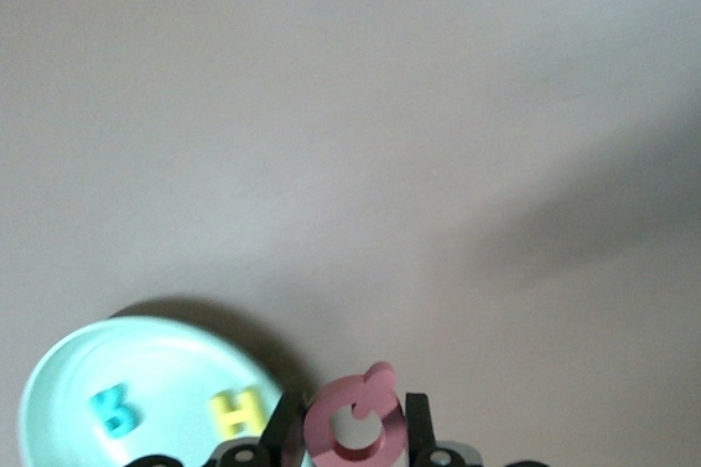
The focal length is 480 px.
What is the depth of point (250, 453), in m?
0.117
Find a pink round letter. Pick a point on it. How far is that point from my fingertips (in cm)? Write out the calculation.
Where the fingertips would meet: pixel (353, 433), depth ≈ 16.4 cm
Pink round letter: pixel (368, 392), depth ≈ 14.9 cm
Forward = object depth - fingertip depth = 14.9 - 16.4 = -1.5 cm
Right of the fingertips ≈ 0.5 cm
Down from the fingertips ≈ -1.9 cm
Straight-line distance = sqrt(forward^2 + right^2 + down^2) = sqrt((-1.5)^2 + 0.5^2 + (-1.9)^2) = 2.5 cm
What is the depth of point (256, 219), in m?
0.292
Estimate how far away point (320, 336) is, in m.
0.303
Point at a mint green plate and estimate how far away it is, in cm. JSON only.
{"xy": [166, 364], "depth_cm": 31.5}
